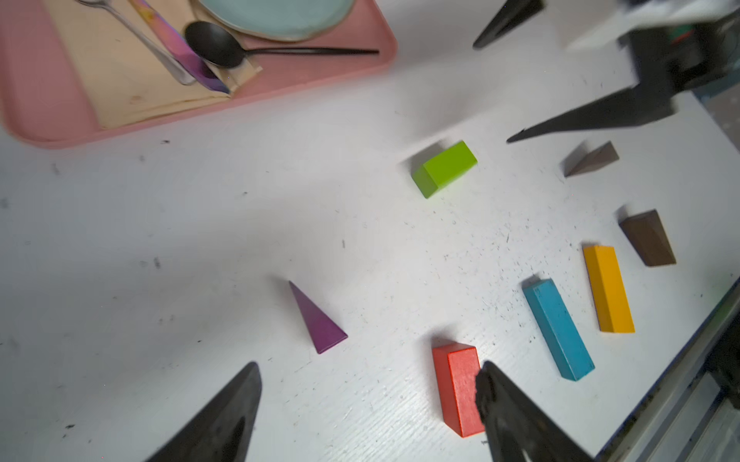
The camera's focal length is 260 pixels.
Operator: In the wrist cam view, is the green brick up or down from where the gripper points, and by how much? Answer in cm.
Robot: up by 1.6 centimeters
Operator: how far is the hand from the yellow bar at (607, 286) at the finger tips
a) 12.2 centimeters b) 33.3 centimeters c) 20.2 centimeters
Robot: b
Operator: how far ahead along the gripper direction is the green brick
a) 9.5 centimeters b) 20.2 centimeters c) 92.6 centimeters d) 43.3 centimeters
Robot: b
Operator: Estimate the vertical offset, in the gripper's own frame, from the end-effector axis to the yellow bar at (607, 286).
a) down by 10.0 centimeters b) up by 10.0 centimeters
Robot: a
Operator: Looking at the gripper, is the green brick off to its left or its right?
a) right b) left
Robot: a
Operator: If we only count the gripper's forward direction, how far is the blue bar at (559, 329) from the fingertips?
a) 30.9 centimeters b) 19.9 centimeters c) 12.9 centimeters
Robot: c
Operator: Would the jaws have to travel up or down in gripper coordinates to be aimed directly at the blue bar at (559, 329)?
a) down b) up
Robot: a
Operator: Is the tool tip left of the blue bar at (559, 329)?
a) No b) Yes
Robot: b
